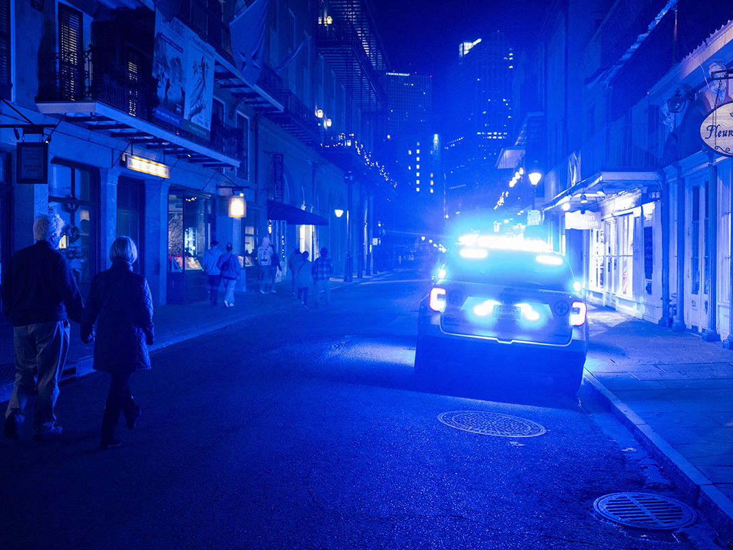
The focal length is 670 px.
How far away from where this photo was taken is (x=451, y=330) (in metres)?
8.19

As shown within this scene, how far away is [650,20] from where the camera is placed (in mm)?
14638

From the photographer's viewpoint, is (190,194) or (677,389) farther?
(190,194)

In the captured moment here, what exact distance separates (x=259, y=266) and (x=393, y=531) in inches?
949

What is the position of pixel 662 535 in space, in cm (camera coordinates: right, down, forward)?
(182, 160, 409)

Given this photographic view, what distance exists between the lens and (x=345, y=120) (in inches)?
1925

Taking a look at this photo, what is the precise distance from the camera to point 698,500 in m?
4.57

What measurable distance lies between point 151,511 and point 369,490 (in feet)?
4.72

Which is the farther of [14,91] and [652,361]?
[14,91]

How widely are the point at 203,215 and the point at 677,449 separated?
19.6 meters

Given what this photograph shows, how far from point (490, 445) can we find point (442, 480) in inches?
45.2

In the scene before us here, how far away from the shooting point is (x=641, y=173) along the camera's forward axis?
606 inches

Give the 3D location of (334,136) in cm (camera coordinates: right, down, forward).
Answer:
(-181, -791, 3806)

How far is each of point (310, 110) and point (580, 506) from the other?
31.8m

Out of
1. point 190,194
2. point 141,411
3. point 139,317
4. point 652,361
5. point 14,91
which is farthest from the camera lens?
point 190,194

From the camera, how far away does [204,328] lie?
1437 centimetres

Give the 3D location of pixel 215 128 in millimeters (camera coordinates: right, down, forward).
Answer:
(-4827, -4683, 21283)

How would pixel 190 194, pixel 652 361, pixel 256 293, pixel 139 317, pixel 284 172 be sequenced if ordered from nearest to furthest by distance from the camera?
pixel 139 317
pixel 652 361
pixel 190 194
pixel 256 293
pixel 284 172

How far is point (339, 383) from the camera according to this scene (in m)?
8.47

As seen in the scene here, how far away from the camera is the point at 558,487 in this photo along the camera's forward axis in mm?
4843

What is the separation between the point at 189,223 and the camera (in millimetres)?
21956

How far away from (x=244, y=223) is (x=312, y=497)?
2218 cm

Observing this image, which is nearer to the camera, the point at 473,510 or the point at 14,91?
the point at 473,510
